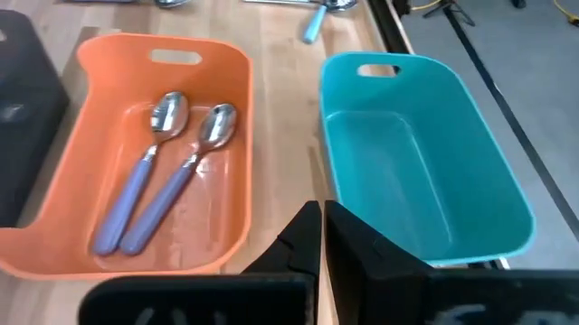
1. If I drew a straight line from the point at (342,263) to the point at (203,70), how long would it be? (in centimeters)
Somewhere around 26.5 centimeters.
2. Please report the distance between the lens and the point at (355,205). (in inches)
I'd estimate 11.5 inches.
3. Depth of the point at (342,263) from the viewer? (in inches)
Looks like 3.0 inches.
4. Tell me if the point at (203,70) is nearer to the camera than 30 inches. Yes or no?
yes
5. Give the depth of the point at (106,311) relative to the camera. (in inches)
It's roughly 1.4 inches from the lens.
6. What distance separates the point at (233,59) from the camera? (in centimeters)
That's 27.4 centimeters.
